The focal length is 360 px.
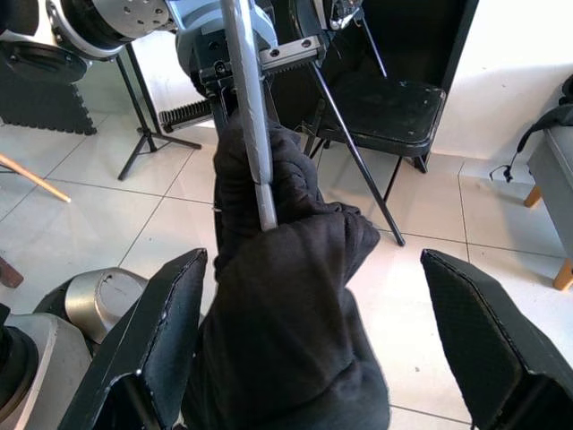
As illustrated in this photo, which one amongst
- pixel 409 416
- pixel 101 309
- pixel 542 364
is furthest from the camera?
pixel 409 416

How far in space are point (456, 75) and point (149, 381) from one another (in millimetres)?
1260

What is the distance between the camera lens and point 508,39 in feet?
3.33

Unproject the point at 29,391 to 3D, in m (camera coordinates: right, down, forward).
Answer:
(-0.202, 0.145, 0.289)

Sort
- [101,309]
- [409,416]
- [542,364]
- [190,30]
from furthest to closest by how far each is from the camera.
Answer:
[409,416], [101,309], [190,30], [542,364]

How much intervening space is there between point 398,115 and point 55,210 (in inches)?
46.79

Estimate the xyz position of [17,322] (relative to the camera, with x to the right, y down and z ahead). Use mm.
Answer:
(-246, 105, 335)

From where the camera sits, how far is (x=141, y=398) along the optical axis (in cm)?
6.8

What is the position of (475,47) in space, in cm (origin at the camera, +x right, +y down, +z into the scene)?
(54.9, -46.2, 104.7)

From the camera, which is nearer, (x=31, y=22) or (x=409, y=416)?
(x=31, y=22)

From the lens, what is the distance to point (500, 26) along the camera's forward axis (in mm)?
1002

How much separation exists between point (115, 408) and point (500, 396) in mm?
75

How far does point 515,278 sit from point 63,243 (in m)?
1.39

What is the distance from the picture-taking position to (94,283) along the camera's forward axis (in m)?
0.40

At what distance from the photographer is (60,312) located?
38.5 cm

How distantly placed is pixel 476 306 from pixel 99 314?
0.39 metres

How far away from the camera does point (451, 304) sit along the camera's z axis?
9.5 cm

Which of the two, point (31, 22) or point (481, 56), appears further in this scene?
point (481, 56)

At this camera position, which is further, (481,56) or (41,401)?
(481,56)

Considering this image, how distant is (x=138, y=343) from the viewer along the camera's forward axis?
0.233 feet

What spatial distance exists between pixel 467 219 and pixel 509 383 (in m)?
1.26

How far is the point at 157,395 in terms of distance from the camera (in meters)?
0.07

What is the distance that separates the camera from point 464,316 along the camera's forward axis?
8.8 cm
